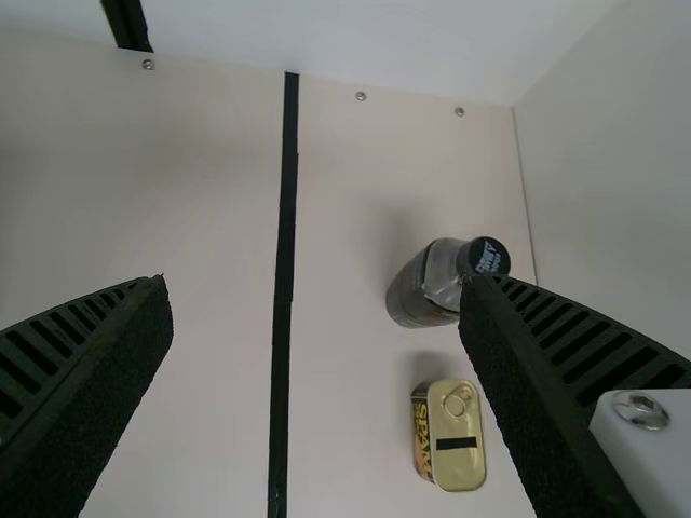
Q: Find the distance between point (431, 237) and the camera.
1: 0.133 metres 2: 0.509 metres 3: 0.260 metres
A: 2
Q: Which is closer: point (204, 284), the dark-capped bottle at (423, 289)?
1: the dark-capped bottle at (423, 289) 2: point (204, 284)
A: 1
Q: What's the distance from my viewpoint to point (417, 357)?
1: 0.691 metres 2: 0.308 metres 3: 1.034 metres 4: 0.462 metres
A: 4
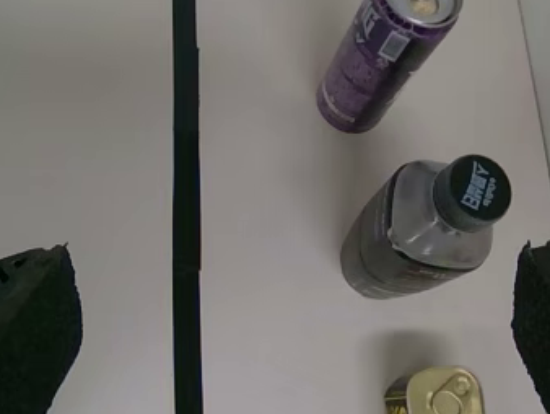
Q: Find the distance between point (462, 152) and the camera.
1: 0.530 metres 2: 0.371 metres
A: 1
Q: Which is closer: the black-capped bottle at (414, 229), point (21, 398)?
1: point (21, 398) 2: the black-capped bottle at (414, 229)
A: 1
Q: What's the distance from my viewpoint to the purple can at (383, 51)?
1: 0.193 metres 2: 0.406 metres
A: 2
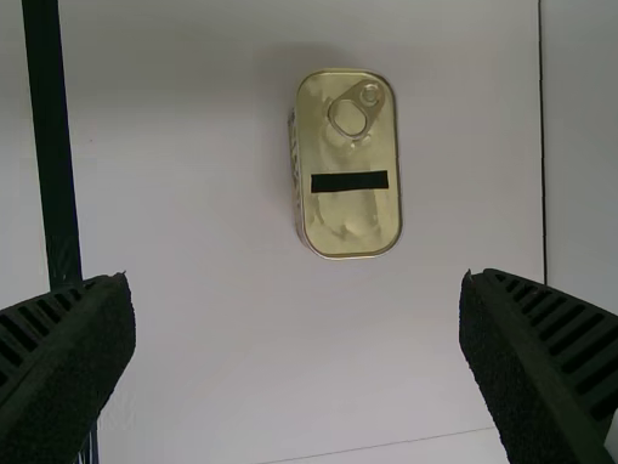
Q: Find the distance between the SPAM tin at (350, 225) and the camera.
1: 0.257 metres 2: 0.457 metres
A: 1
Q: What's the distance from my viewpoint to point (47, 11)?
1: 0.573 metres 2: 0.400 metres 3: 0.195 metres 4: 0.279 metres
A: 4
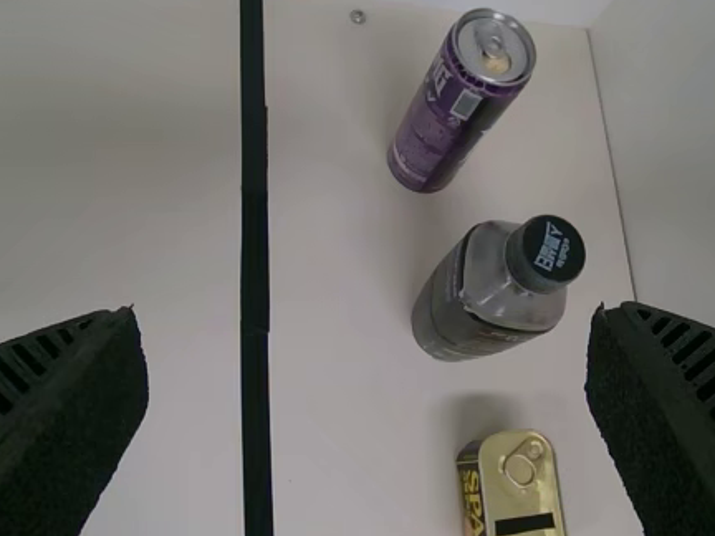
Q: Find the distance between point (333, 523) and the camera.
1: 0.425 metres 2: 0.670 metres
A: 1
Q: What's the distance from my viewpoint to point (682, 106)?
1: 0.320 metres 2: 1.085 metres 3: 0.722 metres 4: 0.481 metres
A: 4
